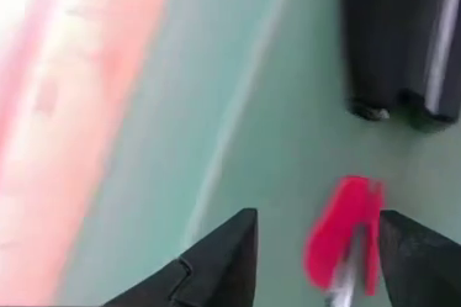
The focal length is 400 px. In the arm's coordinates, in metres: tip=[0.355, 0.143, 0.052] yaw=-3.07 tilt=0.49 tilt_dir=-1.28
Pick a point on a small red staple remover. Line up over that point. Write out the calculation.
Small red staple remover: at (342, 241)
Going straight down, the gripper lands at: (323, 231)
Gap right in the image ≈ 0.007 m
Gap up in the image ≈ -0.003 m
Image right, in the arm's axes = (cos(yaw), sin(yaw)) = (cos(-3.07), sin(-3.07)) = (-0.997, -0.072)
Image up, in the arm's axes = (-sin(yaw), cos(yaw)) = (0.072, -0.997)
Move = gap right * image right + gap up * image up = 0.007 * (-0.997, -0.072) + (-0.003) * (0.072, -0.997) = (-0.007, 0.002) m
New position = tip + move = (0.355, 0.143) + (-0.007, 0.002) = (0.348, 0.145) m
Distance to move = sqrt((-0.007)^2 + 0.002^2) = 0.007 m
Already lined up (within 0.02 m)? 0.007 < 0.02, so yes
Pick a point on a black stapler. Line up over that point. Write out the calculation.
Black stapler: at (414, 26)
Going straight down, the gripper lands at: (323, 231)
Gap right in the image ≈ 0.030 m
Gap up in the image ≈ 0.063 m
Image right, in the arm's axes = (cos(yaw), sin(yaw)) = (cos(-3.07), sin(-3.07)) = (-0.997, -0.072)
Image up, in the arm's axes = (-sin(yaw), cos(yaw)) = (0.072, -0.997)
Move = gap right * image right + gap up * image up = 0.030 * (-0.997, -0.072) + 0.063 * (0.072, -0.997) = (-0.025, -0.065) m
New position = tip + move = (0.355, 0.143) + (-0.025, -0.065) = (0.330, 0.078) m
Distance to move = sqrt((-0.025)^2 + (-0.065)^2) = 0.070 m
Already lined up (within 0.02 m)? 0.070 >= 0.02, so no
